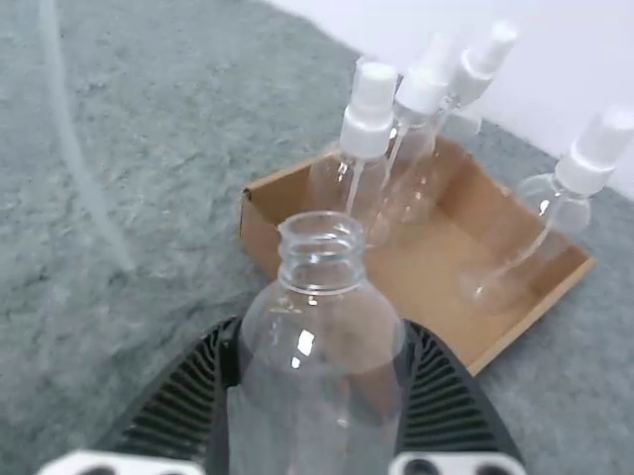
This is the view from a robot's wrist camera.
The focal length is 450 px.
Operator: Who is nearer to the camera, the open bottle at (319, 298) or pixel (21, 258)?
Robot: open bottle at (319, 298)
